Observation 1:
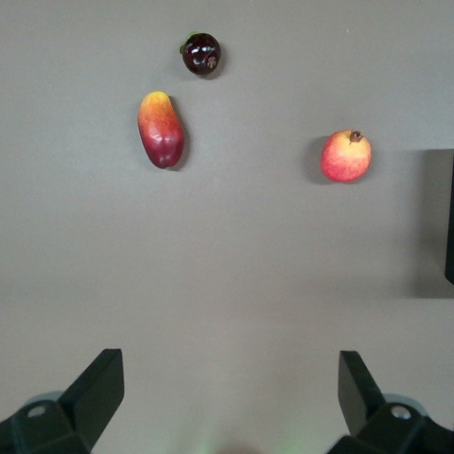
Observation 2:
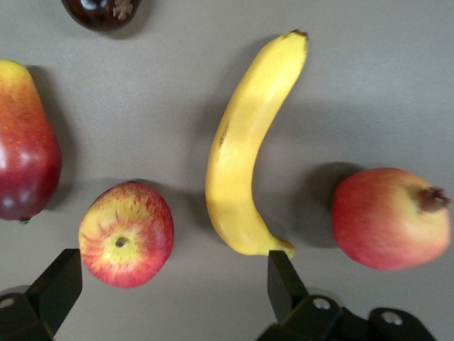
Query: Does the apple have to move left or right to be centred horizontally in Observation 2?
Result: right
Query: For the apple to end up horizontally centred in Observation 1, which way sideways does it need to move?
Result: left
